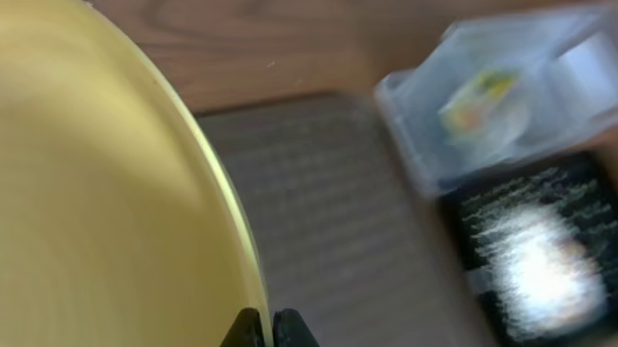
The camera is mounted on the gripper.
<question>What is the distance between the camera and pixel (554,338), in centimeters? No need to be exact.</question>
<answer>Approximately 47 centimeters.</answer>
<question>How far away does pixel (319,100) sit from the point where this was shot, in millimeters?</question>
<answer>Approximately 450 millimeters.</answer>
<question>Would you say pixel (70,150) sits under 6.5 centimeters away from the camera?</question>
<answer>No.</answer>
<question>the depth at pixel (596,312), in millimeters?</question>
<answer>Approximately 514 millimeters.</answer>
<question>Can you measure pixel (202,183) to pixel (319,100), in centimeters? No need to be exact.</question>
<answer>Approximately 35 centimeters.</answer>
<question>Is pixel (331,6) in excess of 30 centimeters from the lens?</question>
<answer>Yes.</answer>
